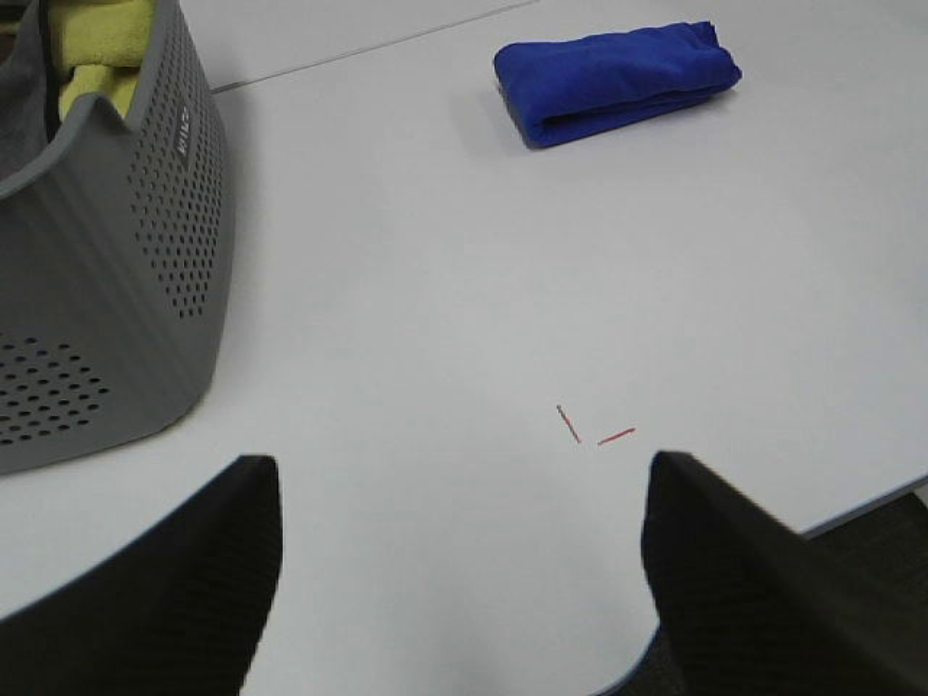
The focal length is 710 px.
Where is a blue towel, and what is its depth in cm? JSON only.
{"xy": [616, 80], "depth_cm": 55.8}
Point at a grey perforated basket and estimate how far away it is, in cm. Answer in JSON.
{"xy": [109, 277], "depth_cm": 34.0}
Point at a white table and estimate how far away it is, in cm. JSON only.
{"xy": [437, 290], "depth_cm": 49.2}
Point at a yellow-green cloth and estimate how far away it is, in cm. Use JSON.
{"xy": [100, 44], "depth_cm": 46.2}
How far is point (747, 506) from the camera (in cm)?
9.9
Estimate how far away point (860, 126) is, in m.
0.562
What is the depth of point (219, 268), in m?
0.491
